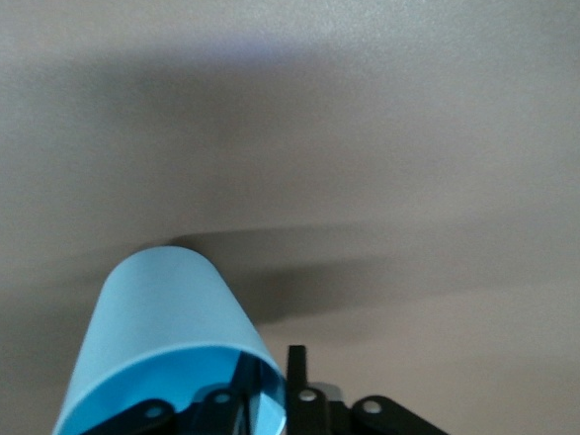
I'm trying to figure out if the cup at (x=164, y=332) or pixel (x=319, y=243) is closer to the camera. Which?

The cup at (x=164, y=332).

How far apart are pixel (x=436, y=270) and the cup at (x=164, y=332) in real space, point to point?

141 mm.

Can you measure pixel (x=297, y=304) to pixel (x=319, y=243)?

39 mm.

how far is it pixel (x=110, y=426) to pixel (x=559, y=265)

218 mm.

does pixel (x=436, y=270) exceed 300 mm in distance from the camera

No.

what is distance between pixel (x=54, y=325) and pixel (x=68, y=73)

133 mm.

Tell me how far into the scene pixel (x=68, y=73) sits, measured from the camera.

159 mm.

